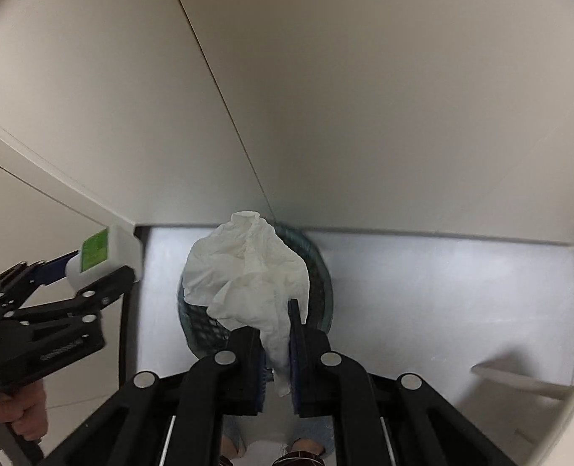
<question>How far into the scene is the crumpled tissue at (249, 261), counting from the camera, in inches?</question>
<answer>~4.9 in</answer>
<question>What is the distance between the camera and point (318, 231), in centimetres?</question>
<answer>~68.6 cm</answer>
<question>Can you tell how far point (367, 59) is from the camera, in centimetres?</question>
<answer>~17.7 cm</answer>
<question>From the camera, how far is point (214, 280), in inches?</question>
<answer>~4.7 in</answer>
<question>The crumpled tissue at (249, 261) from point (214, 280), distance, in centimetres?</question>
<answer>~2.0 cm</answer>
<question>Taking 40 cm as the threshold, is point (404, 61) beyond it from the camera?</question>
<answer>no</answer>
